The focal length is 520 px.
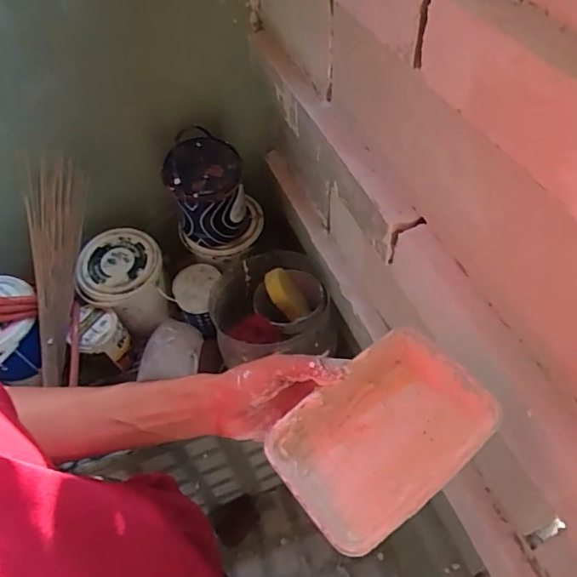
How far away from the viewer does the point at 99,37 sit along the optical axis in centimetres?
91.8

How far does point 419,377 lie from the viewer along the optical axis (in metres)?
0.459

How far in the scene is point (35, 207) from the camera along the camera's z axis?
0.983 meters

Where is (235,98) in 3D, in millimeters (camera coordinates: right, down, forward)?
(-105, -374, 1015)

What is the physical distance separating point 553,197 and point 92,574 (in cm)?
38.8

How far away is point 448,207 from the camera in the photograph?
58.1 centimetres

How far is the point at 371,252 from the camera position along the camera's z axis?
3.021 feet

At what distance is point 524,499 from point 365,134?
1.759 feet

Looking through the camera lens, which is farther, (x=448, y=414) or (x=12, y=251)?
(x=12, y=251)

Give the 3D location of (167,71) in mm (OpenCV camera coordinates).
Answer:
(-225, -404, 958)

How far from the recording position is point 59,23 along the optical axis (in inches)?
35.34

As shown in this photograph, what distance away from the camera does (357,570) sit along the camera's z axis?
1352mm

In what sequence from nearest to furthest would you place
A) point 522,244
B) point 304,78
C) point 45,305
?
point 522,244, point 304,78, point 45,305

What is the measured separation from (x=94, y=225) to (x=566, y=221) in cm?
93.8

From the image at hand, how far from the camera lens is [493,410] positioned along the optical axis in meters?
0.412

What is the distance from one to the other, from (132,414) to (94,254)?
2.322 feet

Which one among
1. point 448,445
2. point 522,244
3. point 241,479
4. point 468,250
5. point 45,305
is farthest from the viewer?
point 241,479

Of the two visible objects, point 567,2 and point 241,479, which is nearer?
point 567,2

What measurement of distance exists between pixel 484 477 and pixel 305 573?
2.760 ft

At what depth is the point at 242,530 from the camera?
1.426m

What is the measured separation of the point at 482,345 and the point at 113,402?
370 millimetres

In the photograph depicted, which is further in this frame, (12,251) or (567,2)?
(12,251)

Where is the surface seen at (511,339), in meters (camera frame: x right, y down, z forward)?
(0.225, 0.052, 0.520)
